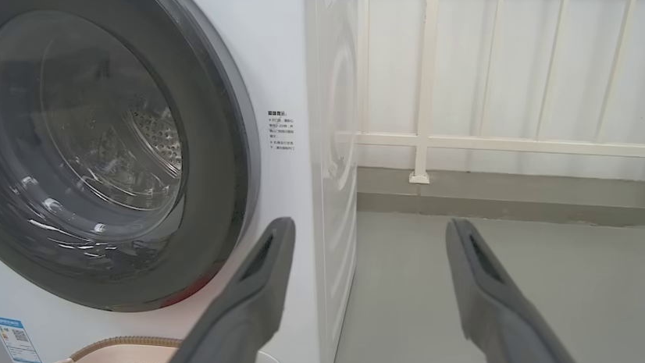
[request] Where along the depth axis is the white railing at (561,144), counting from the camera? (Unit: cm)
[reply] Roughly 130.1 centimetres
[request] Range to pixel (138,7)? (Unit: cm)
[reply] Roughly 42.0 centimetres
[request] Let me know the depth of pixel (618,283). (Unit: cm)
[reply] Roughly 93.0 centimetres
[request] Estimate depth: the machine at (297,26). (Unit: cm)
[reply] Roughly 43.1 centimetres
